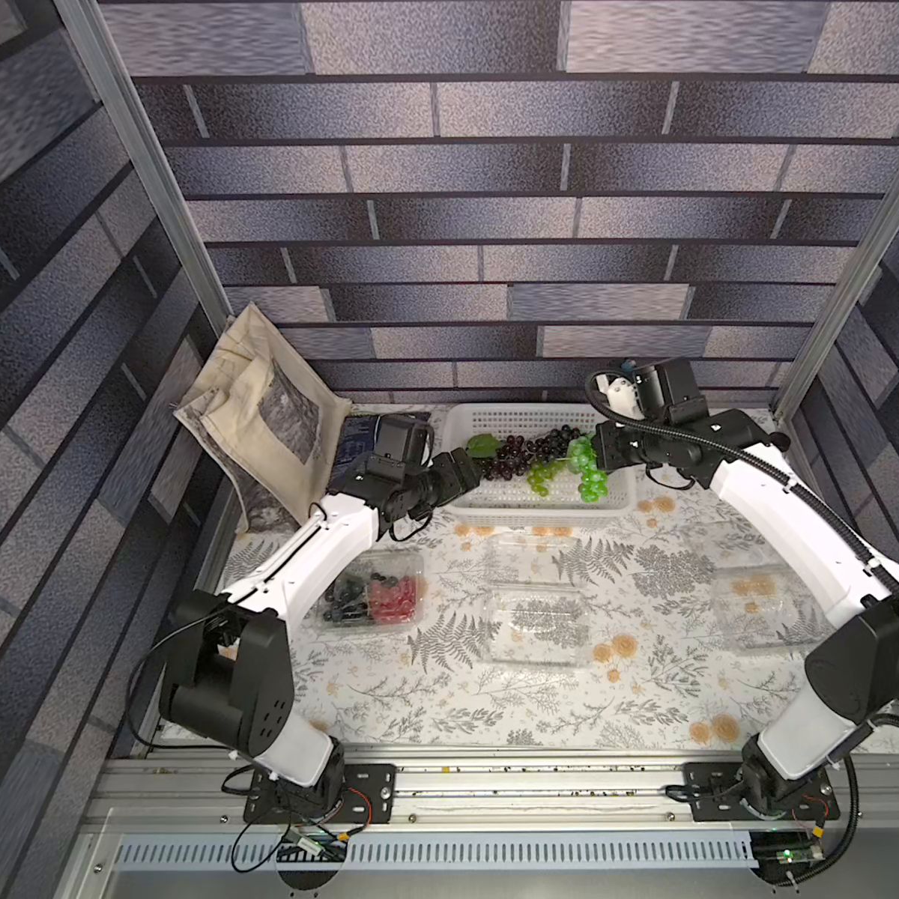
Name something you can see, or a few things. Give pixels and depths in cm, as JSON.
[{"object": "clear plastic clamshell container", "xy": [377, 589], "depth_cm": 88.8}, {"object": "dark blue grape bunch", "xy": [347, 597], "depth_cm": 87.9}, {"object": "red grape bunch", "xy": [395, 603], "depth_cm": 86.7}, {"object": "circuit board left wires", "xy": [326, 840], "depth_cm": 72.9}, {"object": "aluminium rail base", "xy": [622, 825], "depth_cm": 74.9}, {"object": "beige canvas tote bag", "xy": [264, 421], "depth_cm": 94.6}]
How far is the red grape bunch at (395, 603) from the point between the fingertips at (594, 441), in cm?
40.6
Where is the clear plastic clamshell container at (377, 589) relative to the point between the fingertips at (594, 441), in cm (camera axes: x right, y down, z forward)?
-34.6, 24.0, 5.1
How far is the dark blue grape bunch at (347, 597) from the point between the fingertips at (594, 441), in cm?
46.8
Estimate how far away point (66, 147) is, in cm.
69.9
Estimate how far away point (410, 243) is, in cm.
98.3
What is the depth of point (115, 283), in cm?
79.1
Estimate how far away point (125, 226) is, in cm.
81.5
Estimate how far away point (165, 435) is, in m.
0.911
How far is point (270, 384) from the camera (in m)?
0.937
